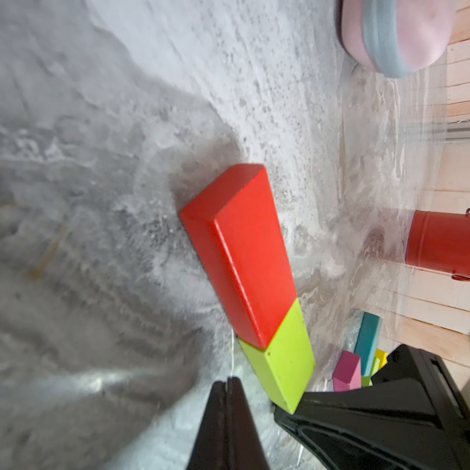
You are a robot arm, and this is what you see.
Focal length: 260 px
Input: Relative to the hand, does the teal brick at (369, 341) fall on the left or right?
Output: Right, as far as I can tell.
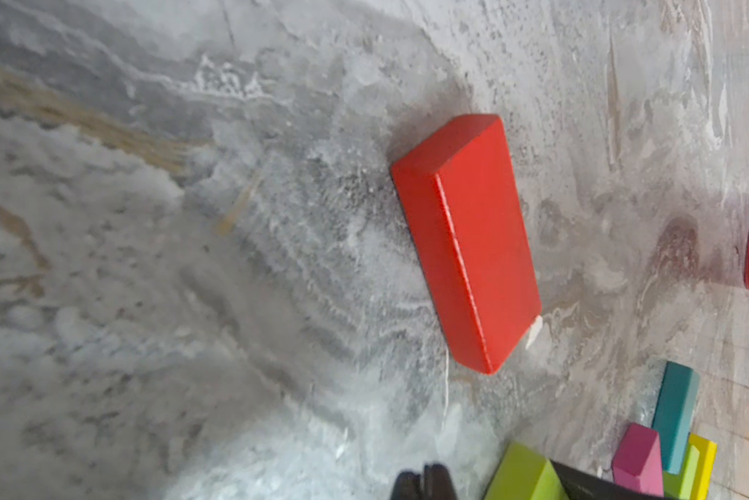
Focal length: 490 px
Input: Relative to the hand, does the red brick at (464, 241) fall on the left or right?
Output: Right, as far as I can tell.
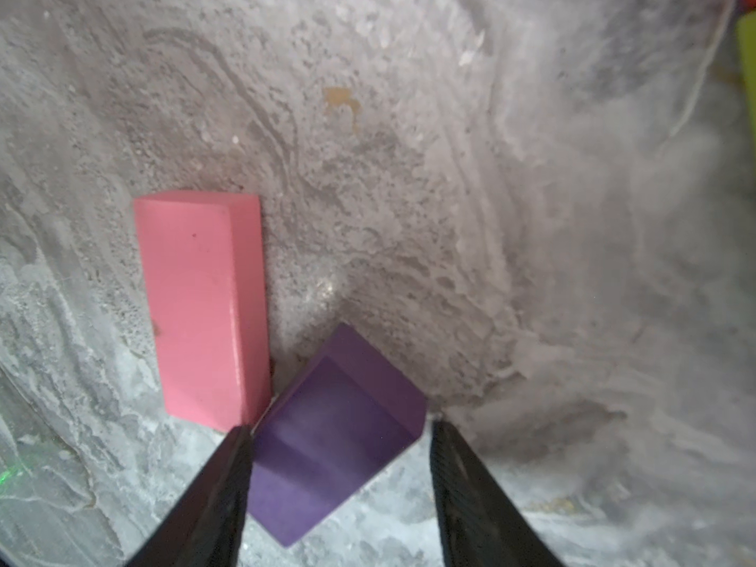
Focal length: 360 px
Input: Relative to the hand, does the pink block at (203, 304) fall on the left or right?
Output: Left, as far as I can tell.
